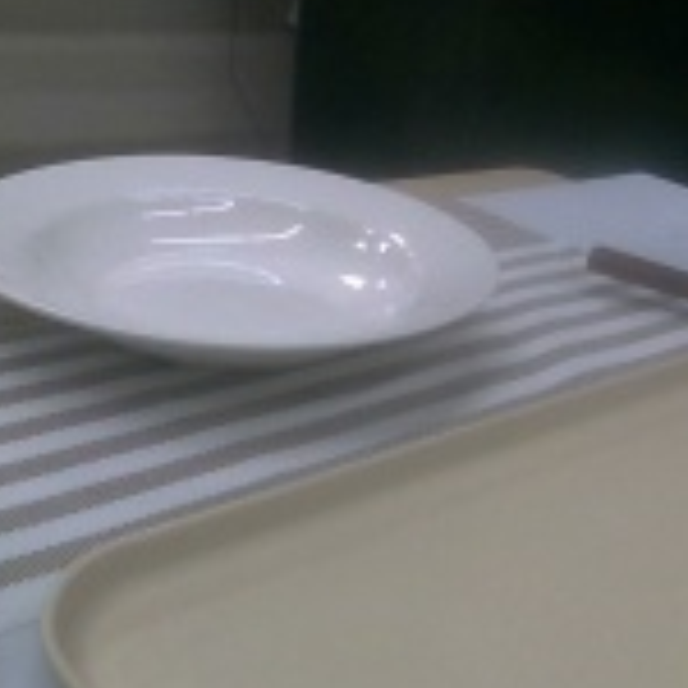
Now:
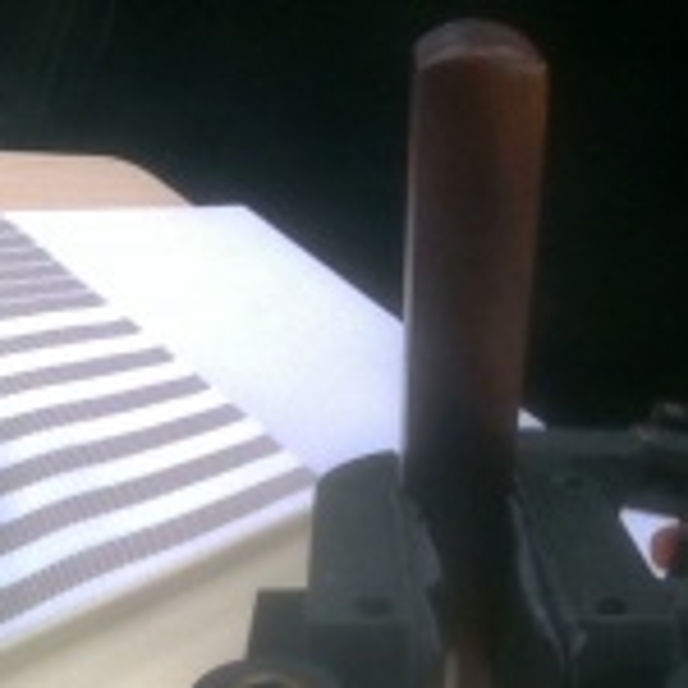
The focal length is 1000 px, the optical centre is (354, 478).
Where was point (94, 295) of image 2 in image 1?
[543, 236]
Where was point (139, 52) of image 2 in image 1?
[510, 113]
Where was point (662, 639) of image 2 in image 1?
on the gripper
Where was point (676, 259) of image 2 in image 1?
out of view
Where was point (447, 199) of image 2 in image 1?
moved
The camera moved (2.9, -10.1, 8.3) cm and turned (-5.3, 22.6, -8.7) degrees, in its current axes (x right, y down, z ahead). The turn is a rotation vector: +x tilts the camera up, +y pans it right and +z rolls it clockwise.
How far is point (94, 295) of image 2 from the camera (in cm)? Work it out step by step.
In image 1: (543, 236)
Lens distortion: small
Without the rotation = (543, 236) rotated by (5.3, -22.6, 8.7) degrees = (187, 138)
Disparity in y = 138 - 295 = -157 px
Pixels from centre = 138 - 478 = -340 px
Depth = (focal length × move down - pixels from centre × move ahead) / disparity = (1000 × (-10.1) - (-340) × 8.3) / (-157) = (-10100 - (-2822)) / (-157) = -7278 / (-157) = 46.4 cm
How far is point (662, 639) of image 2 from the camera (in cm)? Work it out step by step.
In image 1: it moves with the camera, so can't triangulate
Depth by eye ≈ 7.3 cm
